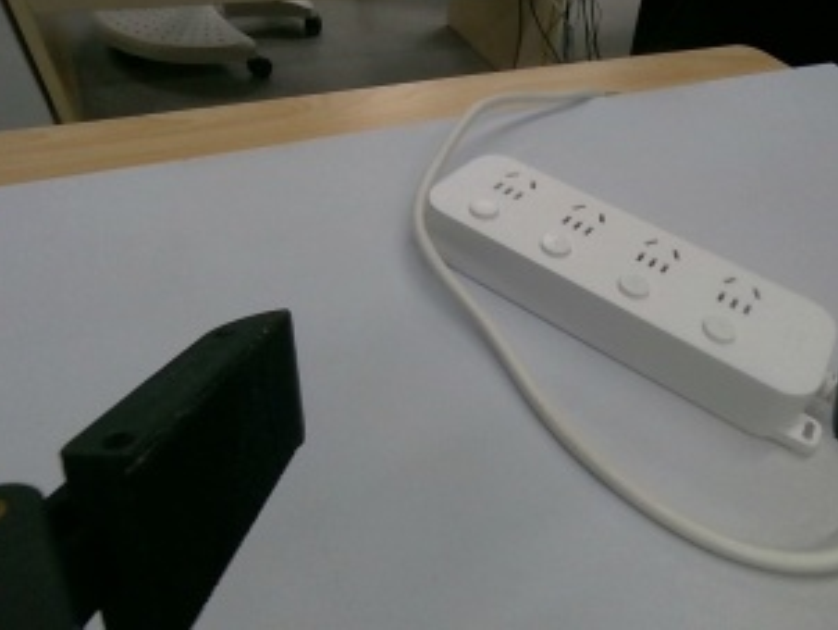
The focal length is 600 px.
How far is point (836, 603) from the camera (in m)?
0.22
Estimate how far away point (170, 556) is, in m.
0.07
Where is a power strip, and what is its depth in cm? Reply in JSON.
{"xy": [731, 339], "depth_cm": 25.8}
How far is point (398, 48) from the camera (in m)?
1.93
